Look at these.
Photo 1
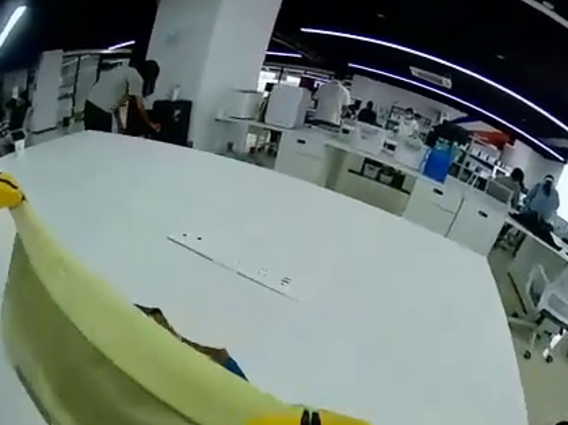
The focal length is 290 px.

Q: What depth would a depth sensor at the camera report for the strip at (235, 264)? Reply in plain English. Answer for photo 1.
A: The distance between the lens and the strip at (235, 264) is 0.49 meters.
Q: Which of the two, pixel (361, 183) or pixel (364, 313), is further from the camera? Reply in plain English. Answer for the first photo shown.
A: Seen from the camera, of pixel (361, 183) and pixel (364, 313) the further one is pixel (361, 183).
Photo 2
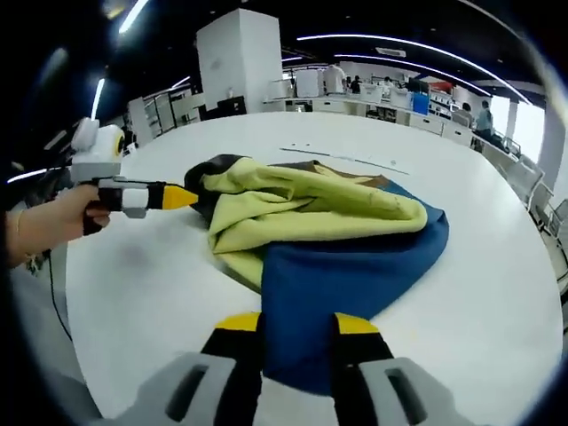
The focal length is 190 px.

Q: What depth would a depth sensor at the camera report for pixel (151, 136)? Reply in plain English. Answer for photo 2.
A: Pixel (151, 136) has a depth from the camera of 4.33 meters.
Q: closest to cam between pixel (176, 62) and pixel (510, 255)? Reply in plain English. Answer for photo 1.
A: Between pixel (176, 62) and pixel (510, 255), the one more in the foreground is pixel (176, 62).
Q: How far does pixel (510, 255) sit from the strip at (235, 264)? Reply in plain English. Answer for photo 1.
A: The distance from the strip at (235, 264) to pixel (510, 255) is 4.50 meters.
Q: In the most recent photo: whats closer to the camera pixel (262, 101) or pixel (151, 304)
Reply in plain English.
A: For pixel (262, 101) versus pixel (151, 304), closer to the camera is pixel (151, 304).
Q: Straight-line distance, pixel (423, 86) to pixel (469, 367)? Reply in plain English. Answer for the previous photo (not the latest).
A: A string stretched from pixel (423, 86) to pixel (469, 367) would measure 6.29 meters.
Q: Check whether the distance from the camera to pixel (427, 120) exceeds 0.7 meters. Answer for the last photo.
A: Yes
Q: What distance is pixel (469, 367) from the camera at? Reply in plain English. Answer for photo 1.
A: The photo places pixel (469, 367) at a depth of 0.34 meters.
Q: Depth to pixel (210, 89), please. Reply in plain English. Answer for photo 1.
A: Pixel (210, 89) sits 2.67 meters from the camera.
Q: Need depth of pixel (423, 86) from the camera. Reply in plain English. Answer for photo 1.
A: The distance from the camera to pixel (423, 86) is 5.19 meters.
